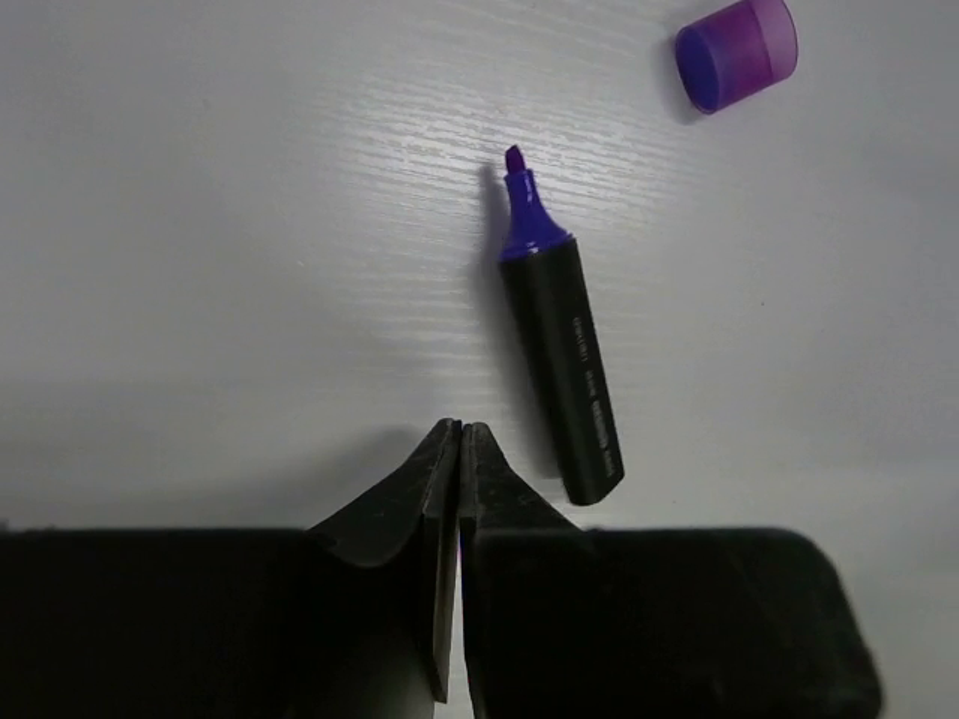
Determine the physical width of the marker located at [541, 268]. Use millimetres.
20 millimetres.
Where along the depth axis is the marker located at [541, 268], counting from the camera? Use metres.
0.152 metres.
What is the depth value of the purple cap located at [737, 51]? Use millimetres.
165 millimetres.
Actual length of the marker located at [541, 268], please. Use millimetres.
102 millimetres.
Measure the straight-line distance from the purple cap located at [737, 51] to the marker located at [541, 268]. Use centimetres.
8.7 centimetres.
